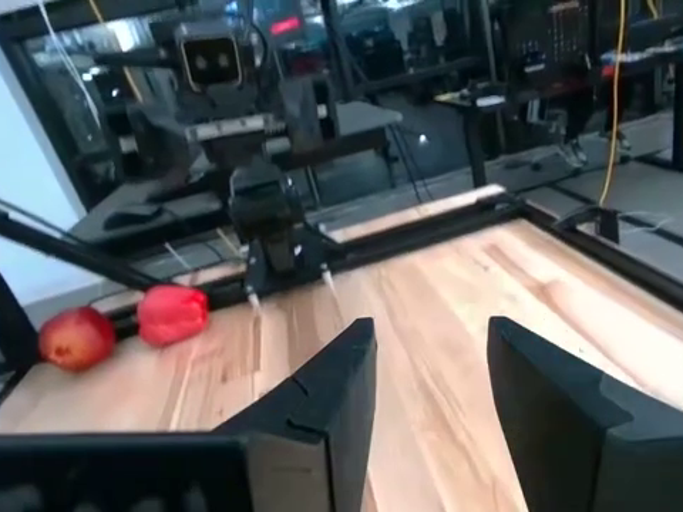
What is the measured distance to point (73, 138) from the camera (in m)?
3.38

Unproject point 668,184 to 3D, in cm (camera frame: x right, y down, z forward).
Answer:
(202.7, -44.8, 263.5)

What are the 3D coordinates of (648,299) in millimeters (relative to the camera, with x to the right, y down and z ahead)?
(309, 44, 430)

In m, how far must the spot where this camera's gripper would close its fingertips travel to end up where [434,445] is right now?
0.28

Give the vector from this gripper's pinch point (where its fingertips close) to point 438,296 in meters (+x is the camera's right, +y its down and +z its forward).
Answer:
(0.095, 0.030, 0.440)

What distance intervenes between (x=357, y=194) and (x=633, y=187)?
6.470 feet

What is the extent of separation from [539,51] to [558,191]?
113.4cm

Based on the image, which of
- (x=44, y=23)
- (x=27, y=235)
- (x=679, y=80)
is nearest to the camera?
(x=27, y=235)

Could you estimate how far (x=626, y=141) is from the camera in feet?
10.61

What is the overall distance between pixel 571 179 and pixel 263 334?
307.9 centimetres

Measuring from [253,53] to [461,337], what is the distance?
331mm

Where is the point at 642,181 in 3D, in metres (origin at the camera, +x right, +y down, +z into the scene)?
(1.938, -0.483, 2.756)

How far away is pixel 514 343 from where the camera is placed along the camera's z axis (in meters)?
0.09

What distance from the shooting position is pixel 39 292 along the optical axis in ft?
10.70

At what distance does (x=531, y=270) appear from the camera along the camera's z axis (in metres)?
0.54

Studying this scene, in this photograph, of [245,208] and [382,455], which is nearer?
[382,455]

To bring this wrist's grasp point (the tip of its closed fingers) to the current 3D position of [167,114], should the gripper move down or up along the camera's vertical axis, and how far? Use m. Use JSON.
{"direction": "up", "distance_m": 0.129}

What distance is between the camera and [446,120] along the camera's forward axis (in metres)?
3.60

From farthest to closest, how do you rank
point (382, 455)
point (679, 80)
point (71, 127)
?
point (71, 127), point (679, 80), point (382, 455)

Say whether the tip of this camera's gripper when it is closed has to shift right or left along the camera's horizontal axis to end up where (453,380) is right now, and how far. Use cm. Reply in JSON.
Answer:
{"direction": "right", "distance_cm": 7.9}

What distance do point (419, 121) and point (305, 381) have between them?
3.75 m

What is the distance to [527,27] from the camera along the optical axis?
204.0cm

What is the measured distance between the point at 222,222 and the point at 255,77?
62.8cm

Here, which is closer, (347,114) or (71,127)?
(347,114)

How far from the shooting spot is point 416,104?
356.7 cm

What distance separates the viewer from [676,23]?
7.549 ft

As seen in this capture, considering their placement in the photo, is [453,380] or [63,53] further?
[63,53]
